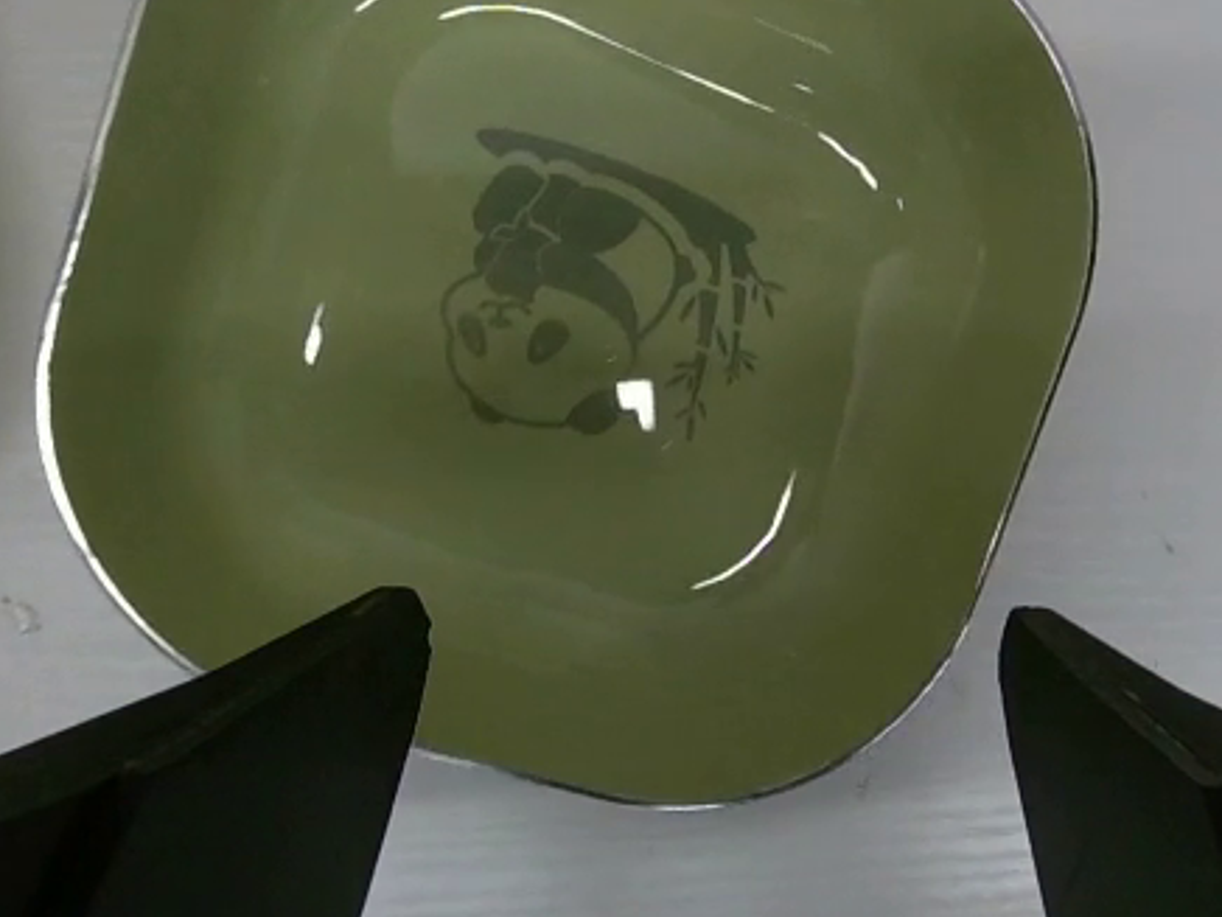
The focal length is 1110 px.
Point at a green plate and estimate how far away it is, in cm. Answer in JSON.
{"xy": [578, 253], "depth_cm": 19.3}
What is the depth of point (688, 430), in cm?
20.1
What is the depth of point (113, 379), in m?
0.160
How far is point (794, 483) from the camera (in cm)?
20.6
